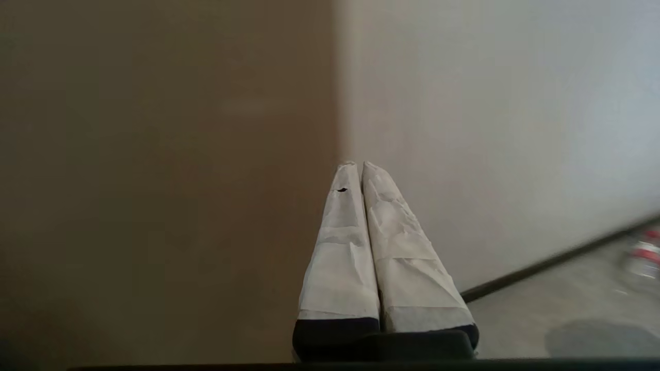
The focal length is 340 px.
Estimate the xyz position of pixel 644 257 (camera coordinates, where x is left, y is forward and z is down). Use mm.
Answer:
(-851, 908, 181)

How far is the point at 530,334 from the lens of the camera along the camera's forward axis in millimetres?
762

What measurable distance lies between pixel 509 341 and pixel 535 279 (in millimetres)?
206

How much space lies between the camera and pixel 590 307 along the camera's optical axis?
2.637ft

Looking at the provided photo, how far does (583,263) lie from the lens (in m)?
0.898

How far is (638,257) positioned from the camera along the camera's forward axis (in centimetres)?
90.9

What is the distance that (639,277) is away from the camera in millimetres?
859

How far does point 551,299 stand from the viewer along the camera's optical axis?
82.4 centimetres

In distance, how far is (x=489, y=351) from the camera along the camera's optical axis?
0.743 meters

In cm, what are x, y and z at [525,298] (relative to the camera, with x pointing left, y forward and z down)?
(-48.3, 83.0, 26.8)

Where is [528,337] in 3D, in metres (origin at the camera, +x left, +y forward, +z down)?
(-0.449, 0.757, 0.332)

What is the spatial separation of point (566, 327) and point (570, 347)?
48mm

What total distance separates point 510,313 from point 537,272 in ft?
0.552

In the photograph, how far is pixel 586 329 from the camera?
76.5cm

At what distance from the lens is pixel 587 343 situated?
742 millimetres
